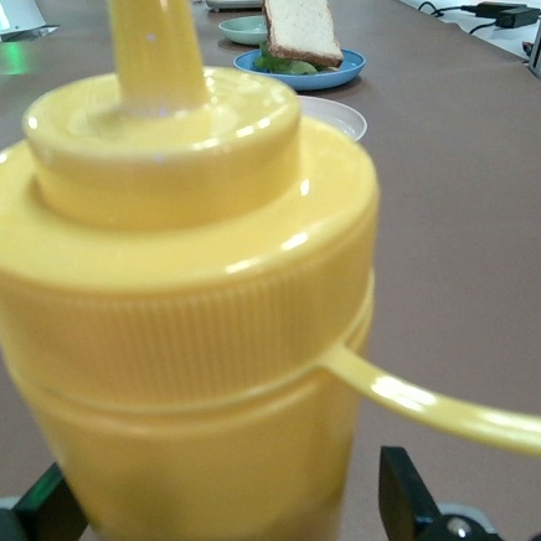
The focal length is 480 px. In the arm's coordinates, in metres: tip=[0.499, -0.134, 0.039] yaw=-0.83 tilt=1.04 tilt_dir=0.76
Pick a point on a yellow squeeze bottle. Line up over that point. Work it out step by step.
Yellow squeeze bottle: pixel (168, 248)
Where the gripper would land: (243, 455)
Error right in the picture ≈ -0.004 m
Error up in the picture ≈ -0.026 m, ignoring height (the point only appears above the landing spot because of the viewpoint)
Picture right, in the arm's axes = (cos(yaw), sin(yaw)) = (cos(-0.83), sin(-0.83)) = (0.675, -0.738)
Picture up, in the arm's axes = (-sin(yaw), cos(yaw)) = (0.738, 0.675)
Move = error right × picture right + error up × picture up = -0.004 × (0.675, -0.738) + (-0.026) × (0.738, 0.675) = (-0.022, -0.015) m
Goal = tip + move = (0.499, -0.134) + (-0.022, -0.015) = (0.477, -0.149) m
Length of the move = √((-0.022)² + (-0.015)²) = 0.027 m
Lined up before the move (within 0.02 m)? 0.027 ≥ 0.02, so no
